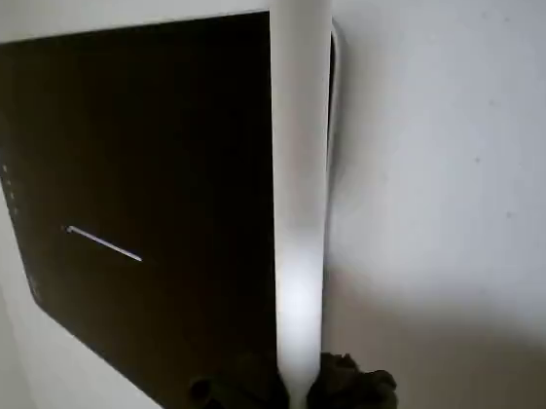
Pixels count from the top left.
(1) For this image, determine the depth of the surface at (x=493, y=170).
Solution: about 11.4 centimetres
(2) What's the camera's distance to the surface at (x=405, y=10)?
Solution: about 11.5 centimetres
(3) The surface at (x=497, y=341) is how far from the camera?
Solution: about 12.6 centimetres
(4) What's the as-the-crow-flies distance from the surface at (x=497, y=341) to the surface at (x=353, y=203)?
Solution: about 7.0 centimetres
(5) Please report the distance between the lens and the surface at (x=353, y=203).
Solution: about 13.8 centimetres
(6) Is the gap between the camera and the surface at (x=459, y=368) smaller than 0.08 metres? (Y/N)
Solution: N
